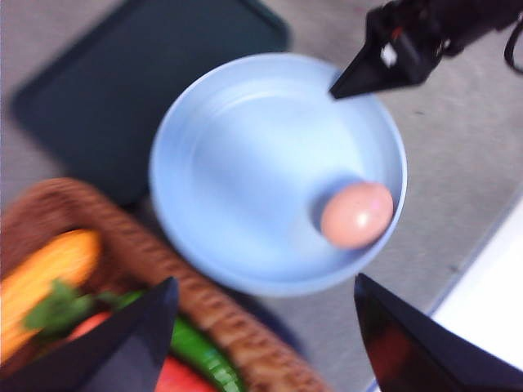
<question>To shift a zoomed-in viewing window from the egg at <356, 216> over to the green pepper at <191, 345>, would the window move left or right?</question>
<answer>left</answer>
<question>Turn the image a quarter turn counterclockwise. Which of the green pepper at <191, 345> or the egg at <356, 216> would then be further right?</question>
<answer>the green pepper</answer>
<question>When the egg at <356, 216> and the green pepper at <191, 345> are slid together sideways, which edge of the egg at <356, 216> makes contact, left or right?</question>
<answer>left</answer>
